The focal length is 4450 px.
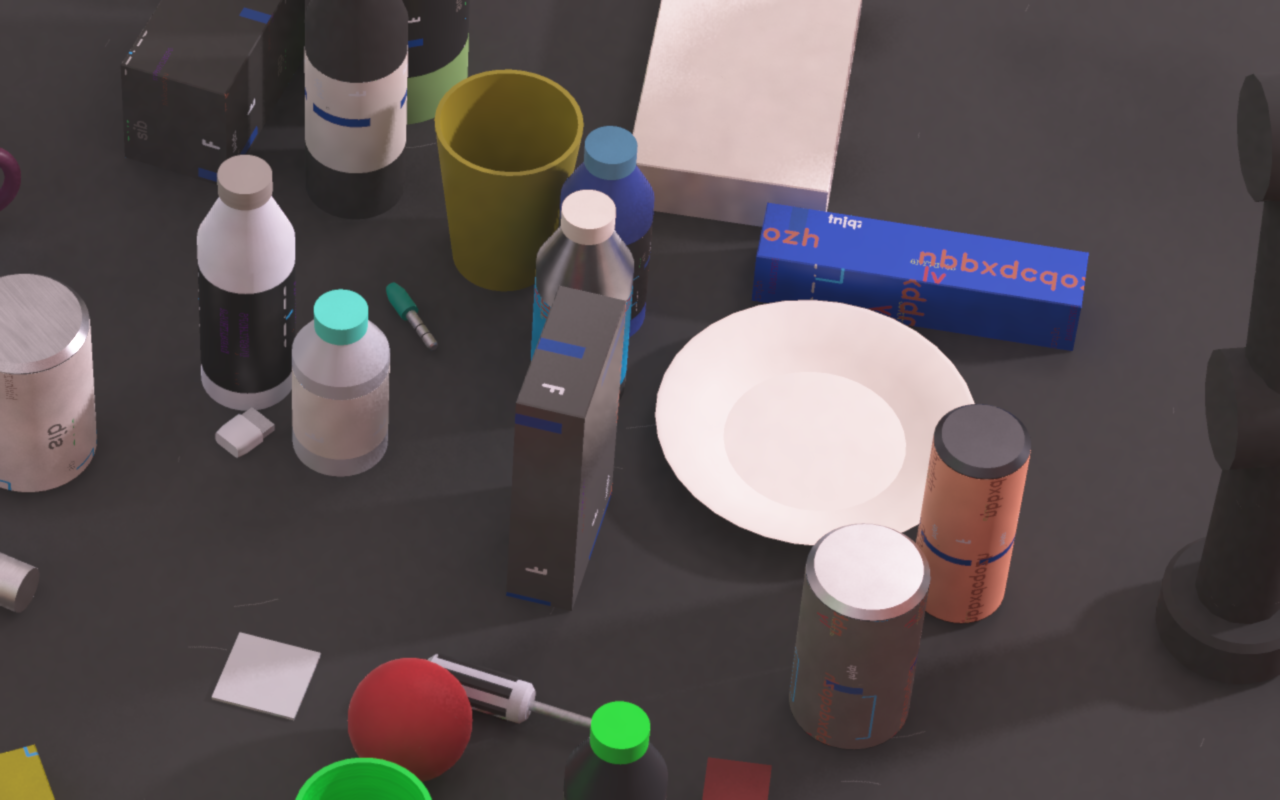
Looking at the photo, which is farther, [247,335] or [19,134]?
[19,134]

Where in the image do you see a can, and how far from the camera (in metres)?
[972,509], 2.406 metres

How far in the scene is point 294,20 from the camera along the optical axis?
270.8cm

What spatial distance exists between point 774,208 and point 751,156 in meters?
0.04

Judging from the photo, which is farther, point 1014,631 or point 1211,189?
point 1211,189

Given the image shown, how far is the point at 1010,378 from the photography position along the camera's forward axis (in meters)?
2.61

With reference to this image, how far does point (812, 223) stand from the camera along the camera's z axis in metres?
2.63

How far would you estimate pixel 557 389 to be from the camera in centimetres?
236.5

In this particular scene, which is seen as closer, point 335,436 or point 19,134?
point 335,436

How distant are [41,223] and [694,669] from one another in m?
0.50

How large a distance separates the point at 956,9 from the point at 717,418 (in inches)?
15.22

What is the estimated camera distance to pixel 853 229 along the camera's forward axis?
2.63m

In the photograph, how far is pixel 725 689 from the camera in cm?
244.7

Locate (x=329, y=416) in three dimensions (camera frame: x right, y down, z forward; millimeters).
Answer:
(-174, 9, 2494)

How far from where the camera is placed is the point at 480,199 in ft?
8.41

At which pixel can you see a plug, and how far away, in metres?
(409, 313), 2.606 metres

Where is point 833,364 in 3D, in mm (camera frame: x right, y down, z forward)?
(113, -21, 2600)

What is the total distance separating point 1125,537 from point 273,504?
48.4cm

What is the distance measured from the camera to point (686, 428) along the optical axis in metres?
2.55
